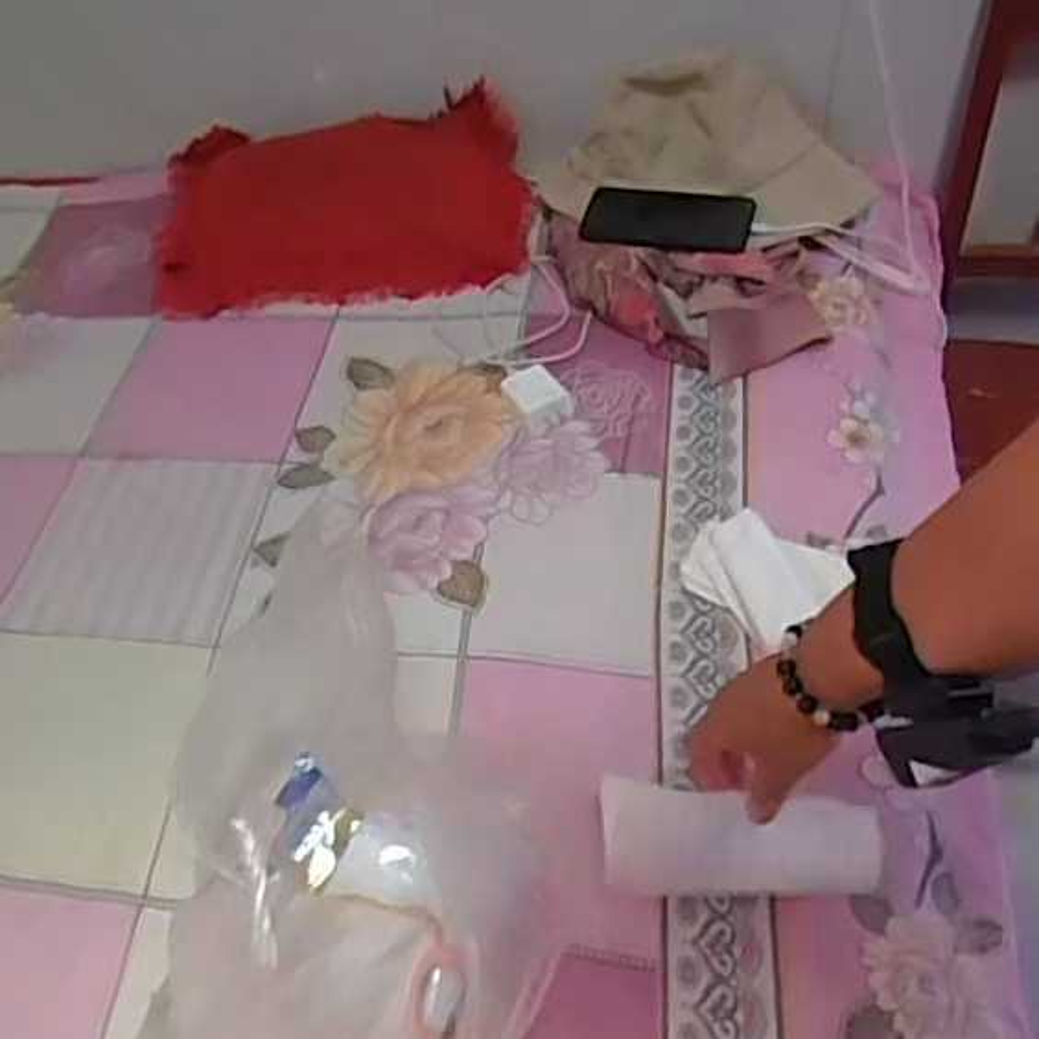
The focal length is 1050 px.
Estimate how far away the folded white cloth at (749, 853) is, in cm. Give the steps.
Endpoints: (602, 832), (883, 860)
Real size: about 17.1 cm
Size in pixels = sqrt((883 - 602)^2 + (860 - 832)^2) = 282 px
Depth = focal length * real size / size in pixels = 1050 * 17.1 / 282 = 63.7 cm
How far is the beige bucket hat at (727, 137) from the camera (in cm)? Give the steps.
Endpoints: (548, 170), (868, 208)
Real size: about 33.2 cm
Size in pixels = sqrt((868 - 548)^2 + (208 - 170)^2) = 322 px
Depth = focal length * real size / size in pixels = 1050 * 33.2 / 322 = 108.3 cm
